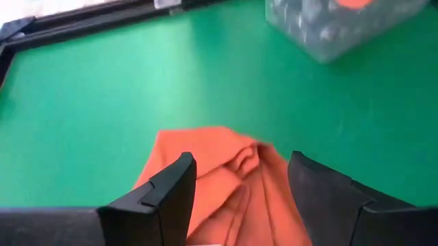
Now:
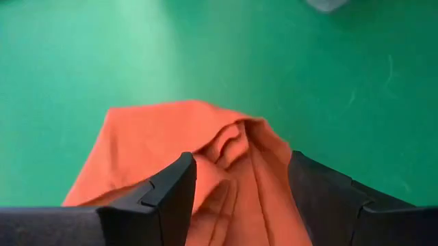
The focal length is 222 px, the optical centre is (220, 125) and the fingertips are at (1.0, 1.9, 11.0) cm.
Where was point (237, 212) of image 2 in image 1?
[249, 210]
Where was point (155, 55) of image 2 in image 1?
[191, 92]
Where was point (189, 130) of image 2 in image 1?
[217, 148]
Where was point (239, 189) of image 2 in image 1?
[251, 192]
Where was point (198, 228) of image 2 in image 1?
[220, 218]
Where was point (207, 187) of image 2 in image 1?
[229, 189]
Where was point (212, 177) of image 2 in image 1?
[232, 182]
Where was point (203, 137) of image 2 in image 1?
[227, 154]
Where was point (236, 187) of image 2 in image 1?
[249, 191]
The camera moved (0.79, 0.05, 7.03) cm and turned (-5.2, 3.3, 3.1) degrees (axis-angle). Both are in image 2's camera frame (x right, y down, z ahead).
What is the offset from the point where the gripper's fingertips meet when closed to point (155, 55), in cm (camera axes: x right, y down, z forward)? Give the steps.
In image 1: (191, 92)
Lens distortion: small
With the camera's turn undone = (191, 92) rotated by (5.2, -3.3, -3.1) degrees = (175, 73)
Disparity in x = 175 − 155 = 20 px
Pixels from centre = 175 − 220 = -45 px
Depth = (focal length × move right − pixels from centre × move ahead) / disparity = (222 × 0.79 − (-45) × 7.03) / 20 = (175.38 − (-316.35)) / 20 = 491.73 / 20 = 24.6 cm
Right of the camera = (x − centre x) × depth / focal length = (155 − 220) × 24.6 / 222 = -7.2 cm
Down from the camera = (y − centre y) × depth / focal length = (55 − 125) × 24.6 / 222 = -7.8 cm
Offset = (right, down, depth) − fingertips = (-7.2, -7.8, 24.6) − (1.0, 1.9, 11.0) = (-8.2, -9.7, 13.6) cm
Would the fingertips close on that exact spot? no
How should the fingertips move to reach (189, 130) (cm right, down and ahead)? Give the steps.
In image 1: (217, 148)
Lens distortion: small
With the camera's turn undone = (217, 148) rotated by (5.2, -3.3, -3.1) degrees = (205, 128)
Disparity in x = 205 − 189 = 16 px
Pixels from centre = 205 − 220 = -15 px
Depth = (focal length × move right − pixels from centre × move ahead) / disparity = (222 × 0.79 − (-15) × 7.03) / 16 = (175.38 − (-105.45)) / 16 = 280.83 / 16 = 17.6 cm
Right of the camera = (x − centre x) × depth / focal length = (189 − 220) × 17.6 / 222 = -2.5 cm
Down from the camera = (y − centre y) × depth / focal length = (130 − 125) × 17.6 / 222 = 0.4 cm
Offset = (right, down, depth) − fingertips = (-2.5, 0.4, 17.6) − (1.0, 1.9, 11.0) = (-3.5, -1.5, 6.6) cm
Would the fingertips close on that exact spot? no
